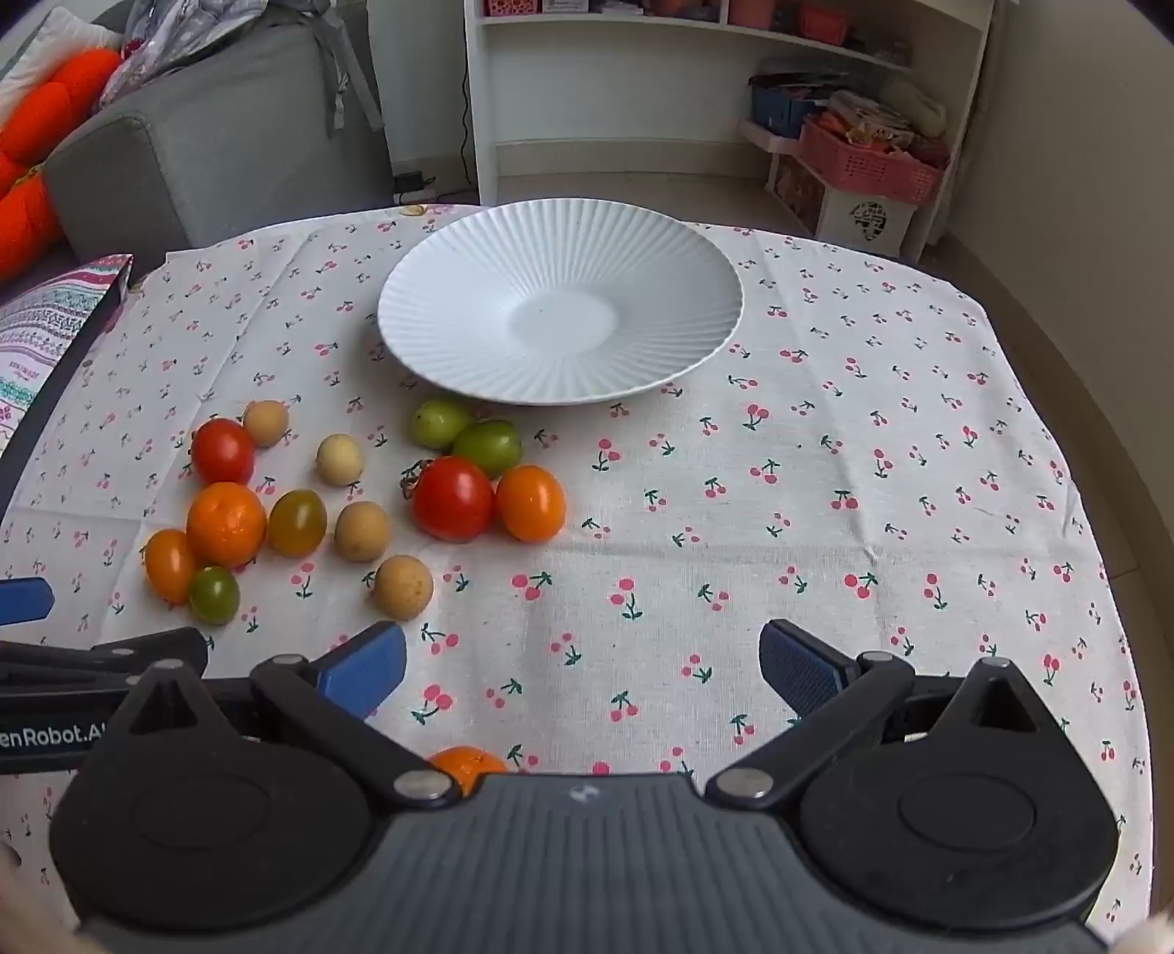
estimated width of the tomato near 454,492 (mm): 37
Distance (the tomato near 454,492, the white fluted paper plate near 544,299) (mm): 167
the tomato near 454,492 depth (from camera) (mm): 231
